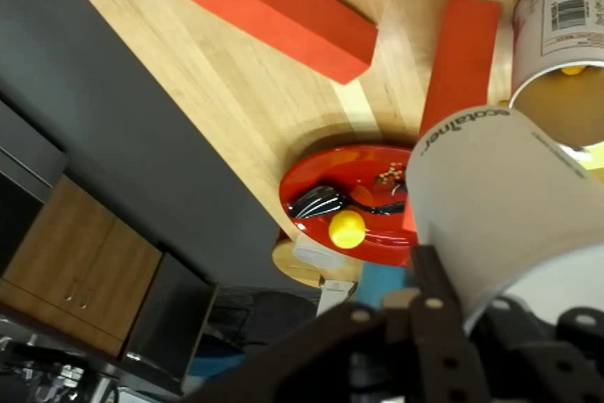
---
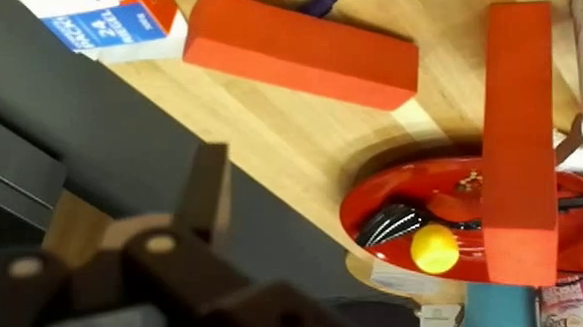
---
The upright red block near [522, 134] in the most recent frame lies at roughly 391 mm from the camera.
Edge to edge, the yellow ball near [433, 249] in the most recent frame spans 46 mm.
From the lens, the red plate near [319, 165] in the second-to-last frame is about 532 mm away.
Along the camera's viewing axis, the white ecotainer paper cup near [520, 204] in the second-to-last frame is 138 mm out.
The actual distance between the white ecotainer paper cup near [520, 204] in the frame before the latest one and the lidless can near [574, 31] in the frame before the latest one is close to 202 mm.
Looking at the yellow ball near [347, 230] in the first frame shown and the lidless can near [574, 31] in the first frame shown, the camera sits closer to the lidless can.
